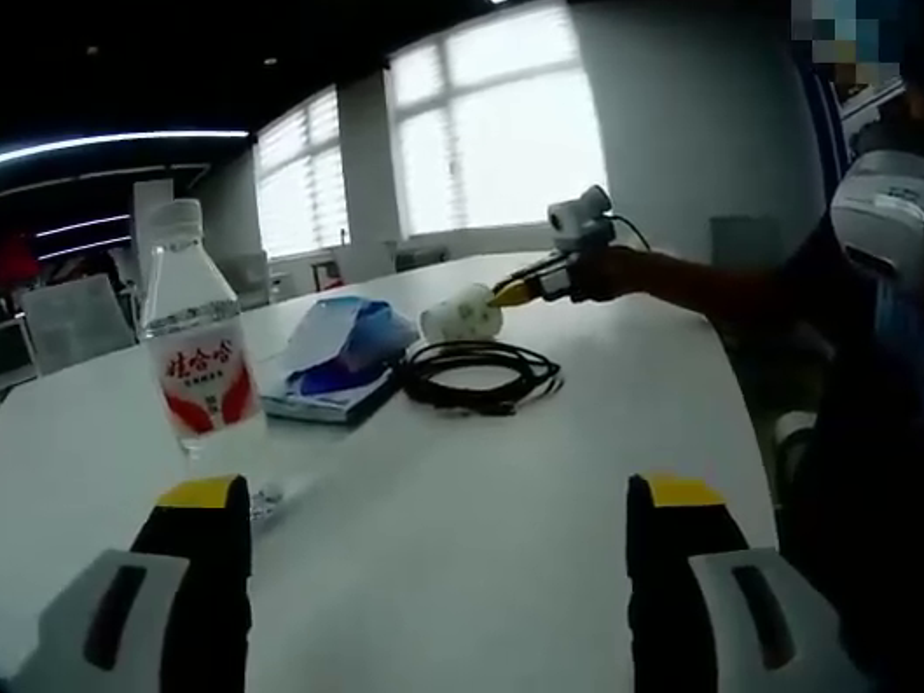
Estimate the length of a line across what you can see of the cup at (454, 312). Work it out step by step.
True size ≈ 9.9 cm
Edge pixels: (419, 315), (499, 310)
Size in pixels = √((499 − 419)² + (315 − 310)²) = 80 px
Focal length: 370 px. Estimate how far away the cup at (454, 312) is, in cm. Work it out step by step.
Distance from the camera = focal length × true size / size in pixels = 370 × 9.9 / 80 = 45.8 cm
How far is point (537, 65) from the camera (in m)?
2.267
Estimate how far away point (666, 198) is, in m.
2.002
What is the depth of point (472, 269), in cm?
139.9
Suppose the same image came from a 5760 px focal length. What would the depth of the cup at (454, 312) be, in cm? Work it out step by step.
Distance from the camera = focal length × true size / size in pixels = 5760 × 9.9 / 80 = 712.8 cm
